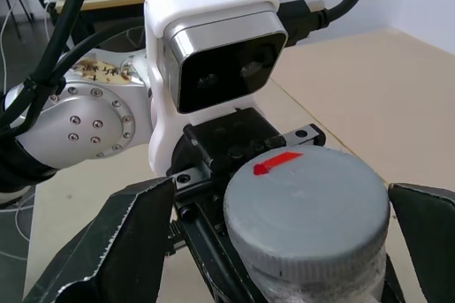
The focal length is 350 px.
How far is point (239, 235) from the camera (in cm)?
9.4
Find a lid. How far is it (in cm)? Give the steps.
Pixel: (307, 203)
Opposite edges: (224, 214), (389, 214)
Size in the image = 389 - 224 = 165 px
True size ≈ 4.5 cm
Distance = focal length · true size / size in the image = 350 · 4.5 / 165 = 9.5 cm
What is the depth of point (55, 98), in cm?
20.2
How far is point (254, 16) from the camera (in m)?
0.117
